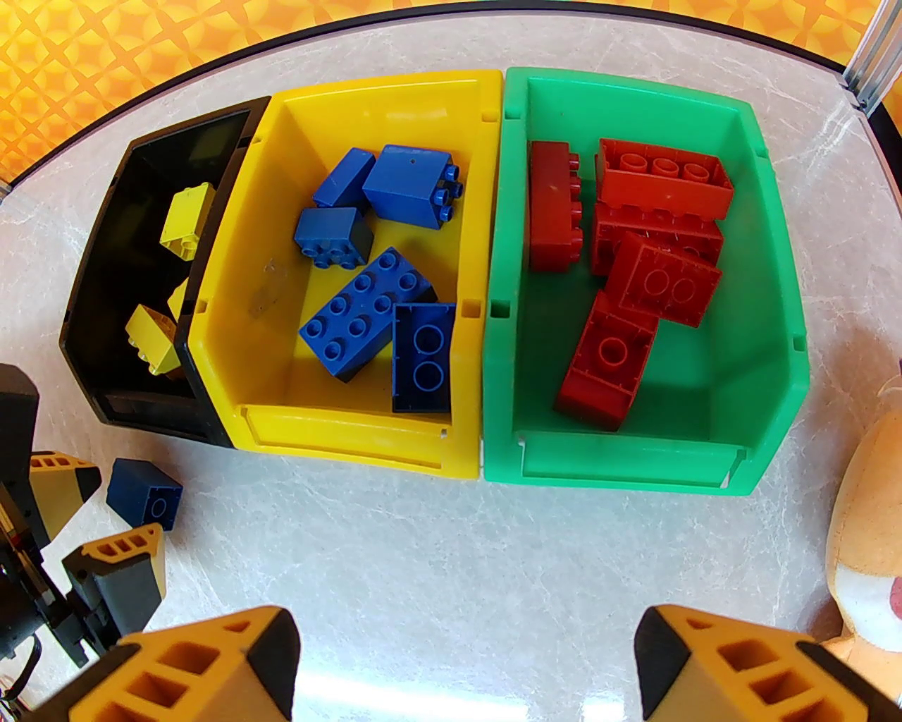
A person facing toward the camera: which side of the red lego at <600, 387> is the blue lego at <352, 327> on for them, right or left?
right
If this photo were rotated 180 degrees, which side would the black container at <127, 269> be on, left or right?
right
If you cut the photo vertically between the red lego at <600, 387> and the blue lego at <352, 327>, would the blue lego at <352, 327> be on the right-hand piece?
no
